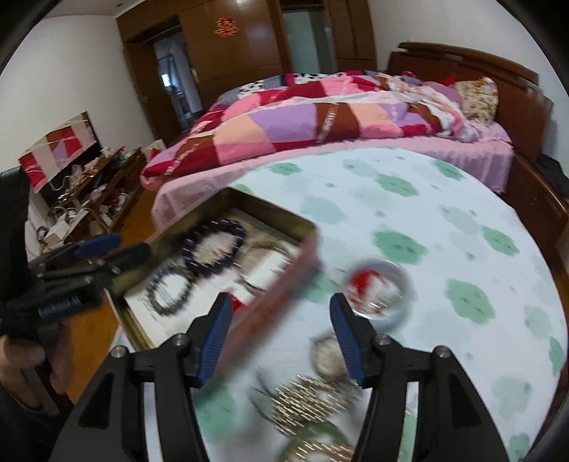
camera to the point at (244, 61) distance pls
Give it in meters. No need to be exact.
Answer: Depth: 2.19 meters.
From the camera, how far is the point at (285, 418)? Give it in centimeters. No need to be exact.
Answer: Approximately 13 centimeters.
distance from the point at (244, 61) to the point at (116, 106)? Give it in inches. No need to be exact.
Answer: approx 71 inches
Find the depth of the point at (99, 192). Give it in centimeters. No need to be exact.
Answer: The depth is 128 centimeters.
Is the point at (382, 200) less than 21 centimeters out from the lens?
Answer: no
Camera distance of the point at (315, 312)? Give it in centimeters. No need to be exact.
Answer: 19 centimeters or so.
